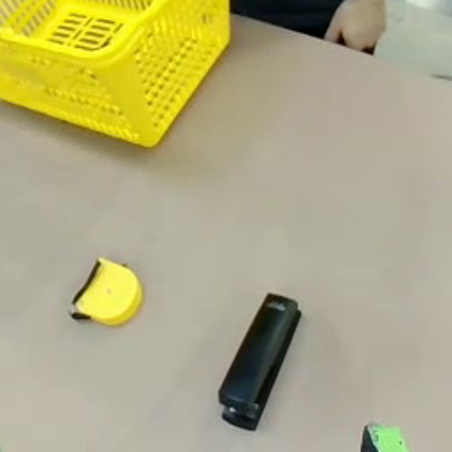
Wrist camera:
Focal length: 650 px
Operator: To pick up the small yellow tape measure located at x=110, y=296, how wide is it across? In inches, please. Just the number.
Robot: 2.3
Operator: What depth would a depth sensor at the camera report for the basket? In inches, please. Just the number.
Robot: 35.0
Operator: Taking depth into account, what's the distance between the small yellow tape measure located at x=110, y=296 and the basket located at x=78, y=0? In inches, please. Just the number.
Robot: 19.1
Operator: depth of the small yellow tape measure located at x=110, y=296
In inches, please. Just the number.
Robot: 24.5
